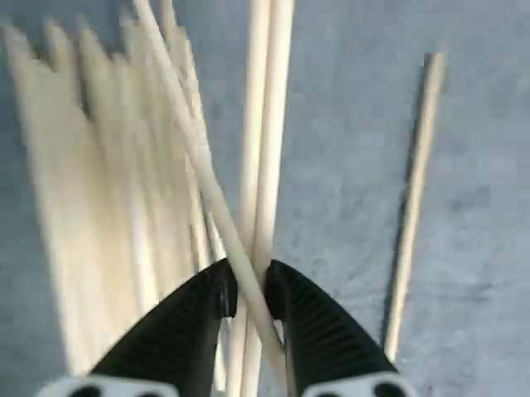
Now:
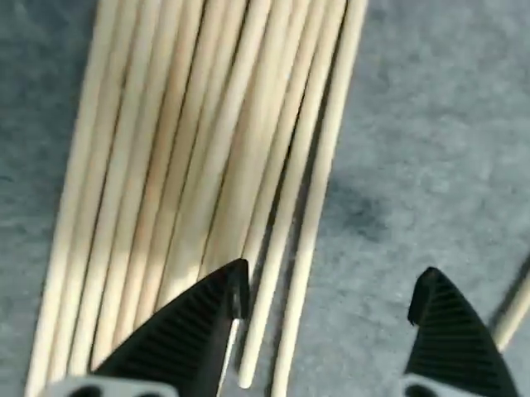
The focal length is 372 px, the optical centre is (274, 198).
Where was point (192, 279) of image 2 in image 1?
hidden
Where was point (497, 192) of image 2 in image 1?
[349, 203]
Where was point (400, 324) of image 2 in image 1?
hidden
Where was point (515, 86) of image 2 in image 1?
[330, 132]
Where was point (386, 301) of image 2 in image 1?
hidden
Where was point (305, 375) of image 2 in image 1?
[264, 370]
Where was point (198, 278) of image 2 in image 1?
hidden
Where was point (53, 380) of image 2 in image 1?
out of view
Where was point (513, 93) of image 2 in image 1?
[331, 137]
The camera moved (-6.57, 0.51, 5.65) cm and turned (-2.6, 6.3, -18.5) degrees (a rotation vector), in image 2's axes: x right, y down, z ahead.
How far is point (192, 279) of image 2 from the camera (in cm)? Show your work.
In image 1: hidden, so can't triangulate
Estimated depth ≈ 12.9 cm
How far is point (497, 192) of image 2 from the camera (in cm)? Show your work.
In image 1: (349, 203)
Lens distortion: small
Corrected for the turn = (349, 203) rotated by (2.6, -6.3, 18.5) degrees = (305, 203)
Shift in x = 305 - 497 = -192 px
Pixels from centre = 305 - 274 = 31 px
Depth = (focal length × move right - pixels from centre × move ahead) / shift = (372 × (-6.57) - 31 × 5.65) / (-192) = (-2444.04 - 175.15) / (-192) = -2619.19 / (-192) = 13.6 cm
